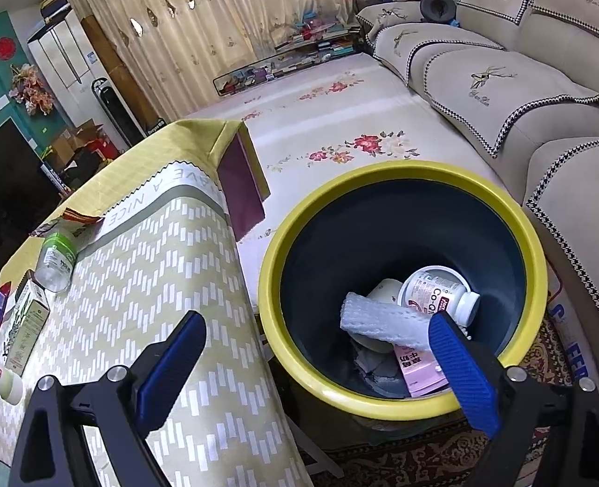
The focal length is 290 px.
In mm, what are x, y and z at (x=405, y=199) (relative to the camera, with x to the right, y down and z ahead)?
(112, -46, 286)

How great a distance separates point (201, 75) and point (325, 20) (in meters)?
1.280

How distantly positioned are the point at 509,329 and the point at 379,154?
37.94 inches

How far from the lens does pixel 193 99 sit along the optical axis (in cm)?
246.1

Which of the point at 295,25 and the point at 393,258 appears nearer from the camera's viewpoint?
the point at 393,258

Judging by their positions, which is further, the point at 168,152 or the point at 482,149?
the point at 482,149

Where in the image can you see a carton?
(26, 322)

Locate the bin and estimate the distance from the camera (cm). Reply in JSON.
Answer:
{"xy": [403, 403], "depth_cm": 14.5}

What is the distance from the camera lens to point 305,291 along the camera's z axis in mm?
292

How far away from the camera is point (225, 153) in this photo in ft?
1.536

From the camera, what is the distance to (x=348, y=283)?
0.354 meters

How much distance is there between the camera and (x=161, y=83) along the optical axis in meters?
2.271

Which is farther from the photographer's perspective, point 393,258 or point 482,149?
point 482,149

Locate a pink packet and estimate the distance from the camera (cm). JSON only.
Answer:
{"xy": [417, 372], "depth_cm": 27.1}

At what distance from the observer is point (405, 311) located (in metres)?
0.286

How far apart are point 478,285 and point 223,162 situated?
0.433 m

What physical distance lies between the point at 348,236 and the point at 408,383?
0.179 m

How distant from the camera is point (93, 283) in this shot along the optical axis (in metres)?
0.251

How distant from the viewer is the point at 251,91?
205.3cm

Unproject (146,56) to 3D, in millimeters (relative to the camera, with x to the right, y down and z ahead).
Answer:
(-1504, -1768, 2030)

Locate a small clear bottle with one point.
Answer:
(55, 260)

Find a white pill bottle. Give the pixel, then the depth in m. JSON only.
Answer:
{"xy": [440, 297], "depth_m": 0.286}
